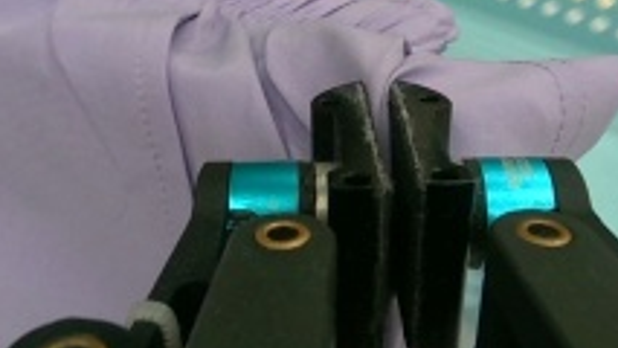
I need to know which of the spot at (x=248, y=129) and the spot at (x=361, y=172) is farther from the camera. the spot at (x=248, y=129)
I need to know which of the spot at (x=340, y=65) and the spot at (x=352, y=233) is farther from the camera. the spot at (x=340, y=65)
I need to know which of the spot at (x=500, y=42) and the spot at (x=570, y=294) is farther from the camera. the spot at (x=500, y=42)
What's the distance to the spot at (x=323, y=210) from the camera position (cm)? 8.7 centimeters
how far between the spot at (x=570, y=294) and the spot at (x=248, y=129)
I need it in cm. 7.6 centimeters
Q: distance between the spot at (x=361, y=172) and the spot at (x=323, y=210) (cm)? 0.8 centimeters
